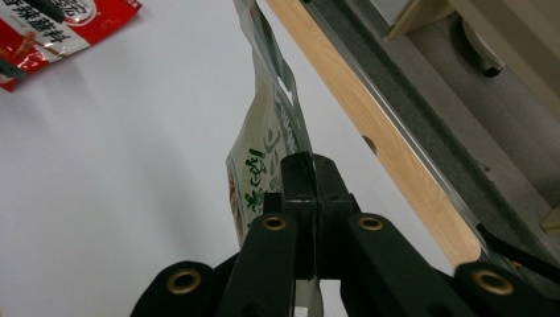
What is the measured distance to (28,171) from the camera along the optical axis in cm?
33.9

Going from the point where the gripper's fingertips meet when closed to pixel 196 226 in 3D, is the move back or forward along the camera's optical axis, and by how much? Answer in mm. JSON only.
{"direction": "forward", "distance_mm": 247}

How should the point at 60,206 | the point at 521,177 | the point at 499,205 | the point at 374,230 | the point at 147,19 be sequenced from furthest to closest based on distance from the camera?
1. the point at 521,177
2. the point at 499,205
3. the point at 147,19
4. the point at 60,206
5. the point at 374,230

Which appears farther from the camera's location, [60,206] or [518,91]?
[518,91]

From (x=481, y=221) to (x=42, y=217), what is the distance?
57.56 inches

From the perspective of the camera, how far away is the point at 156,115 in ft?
1.320

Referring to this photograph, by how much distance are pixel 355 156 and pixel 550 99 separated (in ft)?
3.678

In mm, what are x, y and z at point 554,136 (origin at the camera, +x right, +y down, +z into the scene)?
(1470, -115, 1527)

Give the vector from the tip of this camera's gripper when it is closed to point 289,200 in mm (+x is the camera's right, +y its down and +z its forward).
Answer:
(-6, 5, -32)

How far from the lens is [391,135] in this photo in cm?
51.4

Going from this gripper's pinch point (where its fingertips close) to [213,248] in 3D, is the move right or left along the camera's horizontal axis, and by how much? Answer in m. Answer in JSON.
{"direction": "left", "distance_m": 0.090}

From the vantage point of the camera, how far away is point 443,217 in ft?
1.559

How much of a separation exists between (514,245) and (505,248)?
14.2cm

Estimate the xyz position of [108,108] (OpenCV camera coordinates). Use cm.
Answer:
(-23.3, -6.7, 39.0)

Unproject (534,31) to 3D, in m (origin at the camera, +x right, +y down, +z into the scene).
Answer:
(0.927, -0.463, 1.039)

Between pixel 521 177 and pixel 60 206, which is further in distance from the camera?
pixel 521 177

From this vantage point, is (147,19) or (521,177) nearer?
(147,19)

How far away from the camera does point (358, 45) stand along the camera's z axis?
57.23 inches

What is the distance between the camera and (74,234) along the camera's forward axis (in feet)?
1.066

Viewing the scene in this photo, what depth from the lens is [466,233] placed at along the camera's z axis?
476 mm

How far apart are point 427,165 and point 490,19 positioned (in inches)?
24.74

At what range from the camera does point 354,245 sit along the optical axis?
0.215 feet

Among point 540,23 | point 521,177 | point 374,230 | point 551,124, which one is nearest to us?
point 374,230

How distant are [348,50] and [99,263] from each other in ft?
4.561

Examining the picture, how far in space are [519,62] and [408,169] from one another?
102.4 cm

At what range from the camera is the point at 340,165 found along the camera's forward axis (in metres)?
0.442

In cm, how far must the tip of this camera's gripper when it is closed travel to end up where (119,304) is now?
31.0
